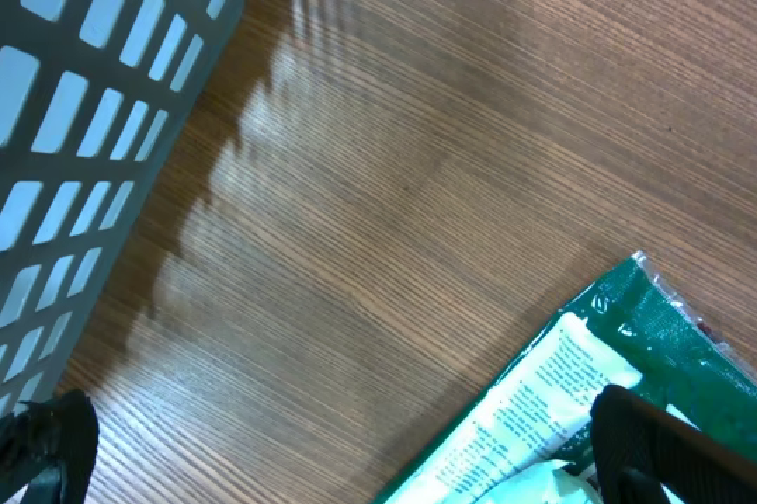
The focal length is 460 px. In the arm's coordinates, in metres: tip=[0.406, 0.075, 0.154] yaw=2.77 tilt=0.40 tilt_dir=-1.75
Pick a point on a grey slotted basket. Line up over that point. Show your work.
Grey slotted basket: at (55, 83)
Going straight down, the gripper lands at: (377, 293)
Error right in the picture ≈ -0.097 m
Error up in the picture ≈ 0.084 m
Picture right, in the arm's axes = (cos(yaw), sin(yaw)) = (cos(2.77), sin(2.77)) = (-0.932, 0.363)
Picture up, in the arm's axes = (-sin(yaw), cos(yaw)) = (-0.363, -0.932)
Move = error right · picture right + error up · picture up = -0.097 · (-0.932, 0.363) + 0.084 · (-0.363, -0.932) = (0.060, -0.113) m
Target = tip + move = (0.406, 0.075) + (0.060, -0.113) = (0.466, -0.038) m
Distance to move = √(0.060² + (-0.113)²) = 0.128 m
Lined up already (within 0.02 m)? 0.128 ≥ 0.02, so no
